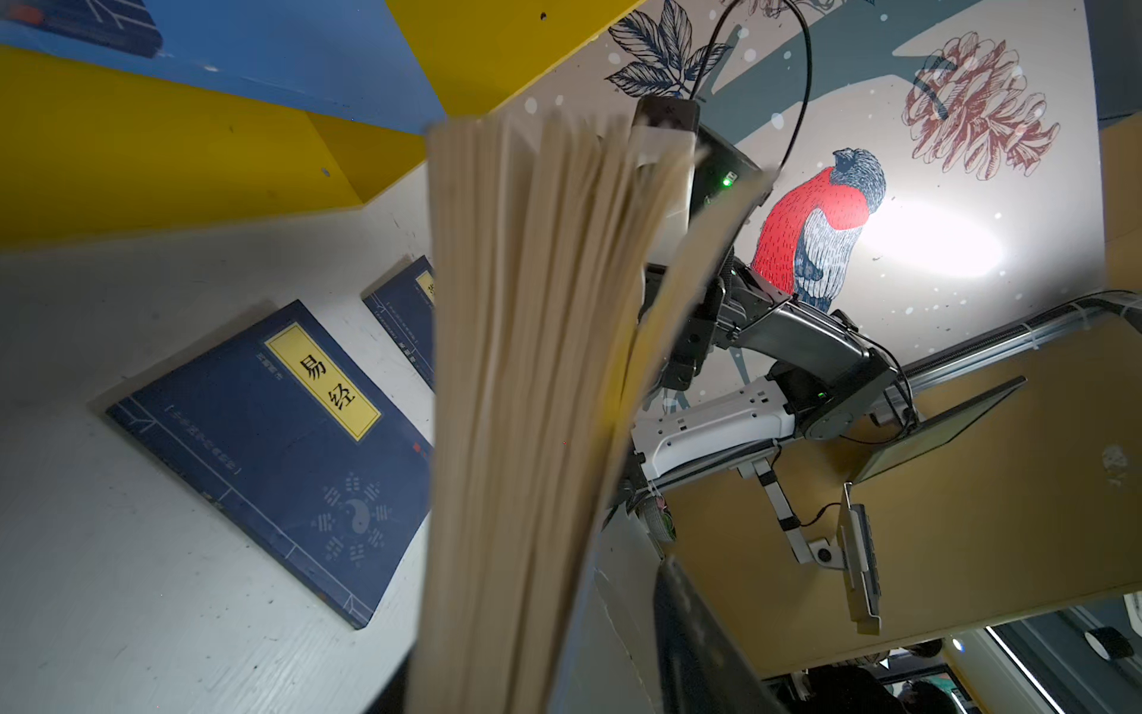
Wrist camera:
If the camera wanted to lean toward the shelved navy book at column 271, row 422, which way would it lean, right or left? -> left
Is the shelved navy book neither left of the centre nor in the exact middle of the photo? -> no
